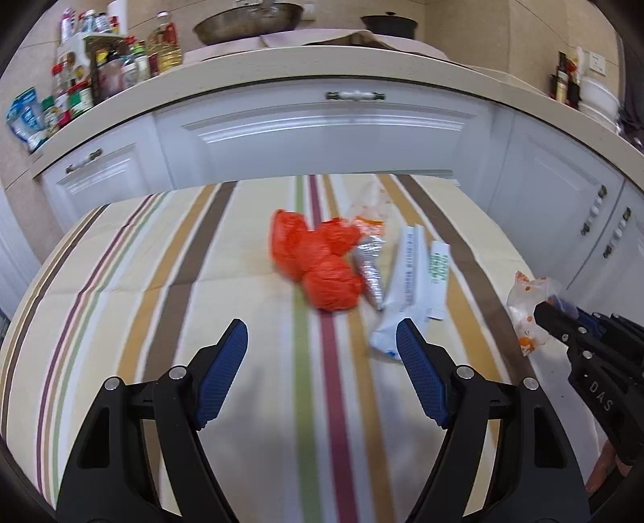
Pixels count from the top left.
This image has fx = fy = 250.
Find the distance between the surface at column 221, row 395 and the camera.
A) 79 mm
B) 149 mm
A) 79 mm

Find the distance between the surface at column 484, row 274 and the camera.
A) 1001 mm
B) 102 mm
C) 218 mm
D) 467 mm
C) 218 mm

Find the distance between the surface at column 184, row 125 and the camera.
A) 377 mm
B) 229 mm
A) 377 mm

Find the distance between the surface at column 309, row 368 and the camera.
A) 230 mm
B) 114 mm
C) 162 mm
C) 162 mm

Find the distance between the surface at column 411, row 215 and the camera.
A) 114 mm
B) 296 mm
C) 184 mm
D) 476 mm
B) 296 mm

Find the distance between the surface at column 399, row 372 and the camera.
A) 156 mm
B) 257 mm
A) 156 mm

